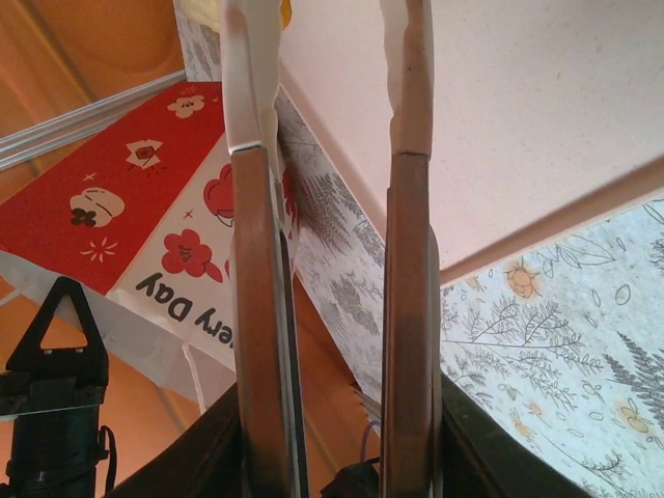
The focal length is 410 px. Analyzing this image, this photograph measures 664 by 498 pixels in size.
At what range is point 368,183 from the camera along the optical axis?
30.7cm

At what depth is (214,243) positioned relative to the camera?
333 mm

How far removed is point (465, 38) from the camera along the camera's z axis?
163mm

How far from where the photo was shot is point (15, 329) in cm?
70.8

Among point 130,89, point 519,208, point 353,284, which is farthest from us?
point 130,89

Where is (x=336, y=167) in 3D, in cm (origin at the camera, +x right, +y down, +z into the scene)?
(0.2, -6.7, 31.9)

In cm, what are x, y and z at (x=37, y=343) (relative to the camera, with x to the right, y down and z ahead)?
(-23.3, 7.2, 31.5)

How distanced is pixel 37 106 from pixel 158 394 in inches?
21.90

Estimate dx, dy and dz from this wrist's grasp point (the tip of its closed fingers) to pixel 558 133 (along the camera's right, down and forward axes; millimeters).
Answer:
(81, -76, 52)

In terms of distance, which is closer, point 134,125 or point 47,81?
point 134,125

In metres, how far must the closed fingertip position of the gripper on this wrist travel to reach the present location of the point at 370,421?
0.84

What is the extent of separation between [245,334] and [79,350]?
31.9 cm

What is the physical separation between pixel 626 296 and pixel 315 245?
0.42m

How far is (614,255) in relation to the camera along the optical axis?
156mm

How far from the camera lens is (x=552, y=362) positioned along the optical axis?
224 mm

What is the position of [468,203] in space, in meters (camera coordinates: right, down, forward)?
(0.072, -0.026, 0.215)

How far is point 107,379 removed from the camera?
326 millimetres

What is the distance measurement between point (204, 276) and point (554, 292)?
24.6cm

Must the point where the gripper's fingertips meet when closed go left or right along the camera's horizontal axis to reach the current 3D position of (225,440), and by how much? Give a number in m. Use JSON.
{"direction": "left", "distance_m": 0.021}

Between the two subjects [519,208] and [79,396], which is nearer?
[519,208]

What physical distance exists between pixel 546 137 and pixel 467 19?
56 millimetres

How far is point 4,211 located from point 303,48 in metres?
0.25

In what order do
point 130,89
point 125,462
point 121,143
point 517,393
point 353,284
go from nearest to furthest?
point 517,393, point 121,143, point 353,284, point 125,462, point 130,89

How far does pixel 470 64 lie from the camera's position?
0.550 feet

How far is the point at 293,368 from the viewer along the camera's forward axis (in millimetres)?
78

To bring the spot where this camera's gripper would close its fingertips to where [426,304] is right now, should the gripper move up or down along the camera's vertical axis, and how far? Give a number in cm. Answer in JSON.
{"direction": "up", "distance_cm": 2.2}

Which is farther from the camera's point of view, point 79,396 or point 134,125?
point 134,125
